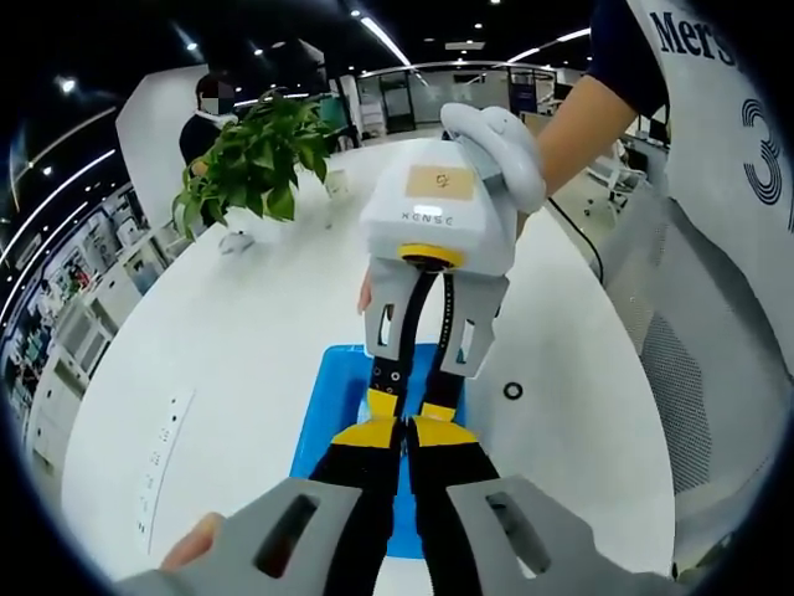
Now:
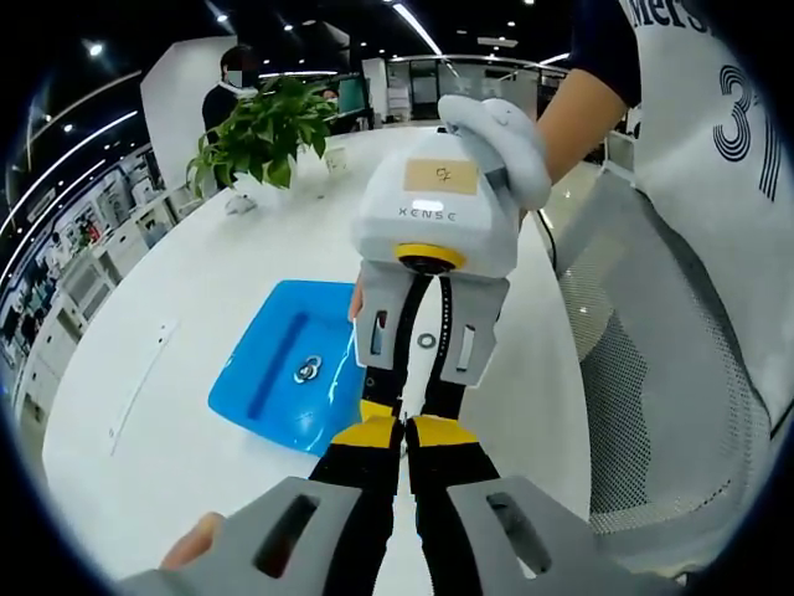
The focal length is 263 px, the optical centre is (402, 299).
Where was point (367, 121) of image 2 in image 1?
[351, 139]
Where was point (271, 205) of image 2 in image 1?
[271, 241]
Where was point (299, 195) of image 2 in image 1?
[303, 227]
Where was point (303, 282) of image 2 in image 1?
[359, 343]
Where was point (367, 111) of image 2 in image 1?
[350, 128]
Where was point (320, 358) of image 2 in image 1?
hidden
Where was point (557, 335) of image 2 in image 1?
[623, 354]
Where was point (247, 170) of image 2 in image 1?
[244, 203]
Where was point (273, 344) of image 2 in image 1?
[333, 422]
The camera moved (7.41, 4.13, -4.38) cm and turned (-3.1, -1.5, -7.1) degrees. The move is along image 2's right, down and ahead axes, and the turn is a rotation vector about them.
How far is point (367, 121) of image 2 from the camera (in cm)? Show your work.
Match in image 1: (351, 139)
Lens distortion: too large to triangulate
Depth by eye ≈ 155.1 cm
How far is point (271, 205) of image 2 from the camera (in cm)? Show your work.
Match in image 1: (271, 241)
Lens distortion: too large to triangulate
Depth by eye ≈ 62.1 cm
